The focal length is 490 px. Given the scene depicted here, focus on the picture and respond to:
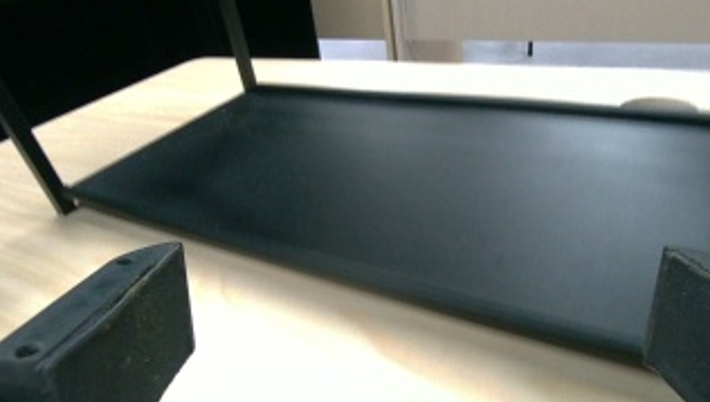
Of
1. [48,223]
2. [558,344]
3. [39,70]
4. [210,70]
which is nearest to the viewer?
[558,344]

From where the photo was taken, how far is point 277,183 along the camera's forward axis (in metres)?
0.33

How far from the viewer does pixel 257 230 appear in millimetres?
290

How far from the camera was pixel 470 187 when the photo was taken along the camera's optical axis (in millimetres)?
294

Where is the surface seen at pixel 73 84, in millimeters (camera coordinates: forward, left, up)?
(1016, 571, 236)

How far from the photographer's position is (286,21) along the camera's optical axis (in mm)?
1347

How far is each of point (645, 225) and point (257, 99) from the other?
0.35 metres

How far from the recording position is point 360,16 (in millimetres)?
1722

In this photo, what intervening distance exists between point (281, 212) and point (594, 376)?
0.19 metres

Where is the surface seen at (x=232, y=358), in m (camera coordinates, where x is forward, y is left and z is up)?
(0.219, 0.055, -0.071)

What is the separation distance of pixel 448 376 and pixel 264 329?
0.297 feet

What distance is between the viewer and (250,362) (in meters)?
0.22

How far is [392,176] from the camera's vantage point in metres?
0.32

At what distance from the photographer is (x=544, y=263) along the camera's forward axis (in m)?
0.23

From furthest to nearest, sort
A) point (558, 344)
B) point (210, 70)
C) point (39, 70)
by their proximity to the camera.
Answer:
point (39, 70)
point (210, 70)
point (558, 344)

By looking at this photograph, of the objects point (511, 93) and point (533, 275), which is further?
point (511, 93)

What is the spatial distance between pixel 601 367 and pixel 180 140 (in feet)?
1.16

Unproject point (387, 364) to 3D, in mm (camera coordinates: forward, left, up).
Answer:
(205, -14, -70)

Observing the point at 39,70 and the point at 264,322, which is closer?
the point at 264,322

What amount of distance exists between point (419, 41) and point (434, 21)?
20.7cm

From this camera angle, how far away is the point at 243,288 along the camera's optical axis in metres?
0.26

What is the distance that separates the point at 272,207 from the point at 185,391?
13.0 centimetres

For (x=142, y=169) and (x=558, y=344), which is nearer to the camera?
(x=558, y=344)
